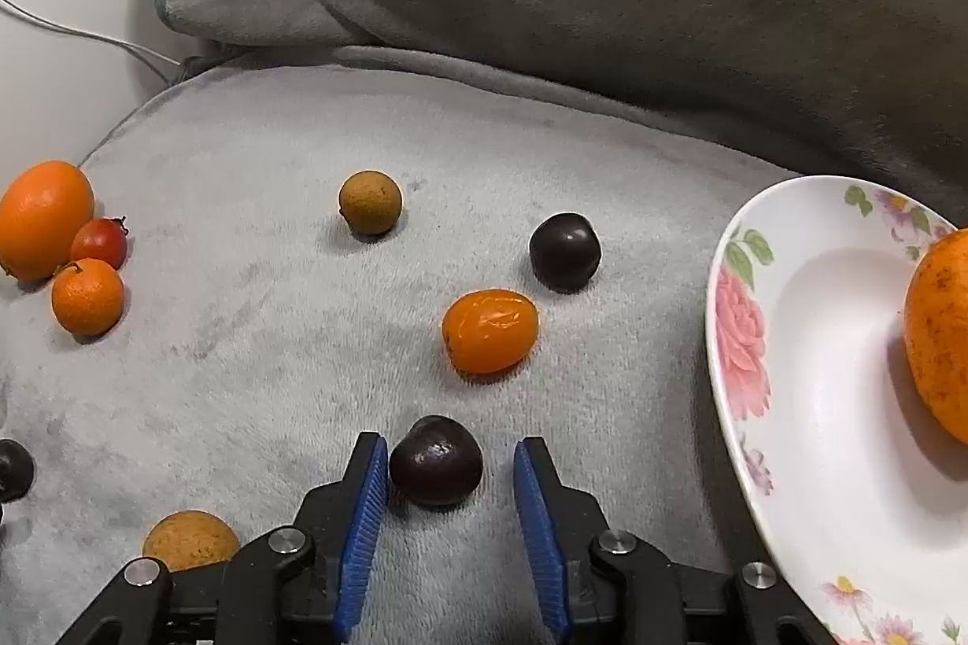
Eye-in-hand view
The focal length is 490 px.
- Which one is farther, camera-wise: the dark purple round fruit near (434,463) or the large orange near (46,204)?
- The large orange.
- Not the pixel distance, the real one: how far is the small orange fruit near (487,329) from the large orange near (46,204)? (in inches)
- 9.8 inches.
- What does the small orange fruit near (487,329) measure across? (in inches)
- 1.1 inches.
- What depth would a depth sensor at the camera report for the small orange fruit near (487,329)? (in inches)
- 5.3 inches.
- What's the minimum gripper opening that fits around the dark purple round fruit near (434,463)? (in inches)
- 0.9 inches.
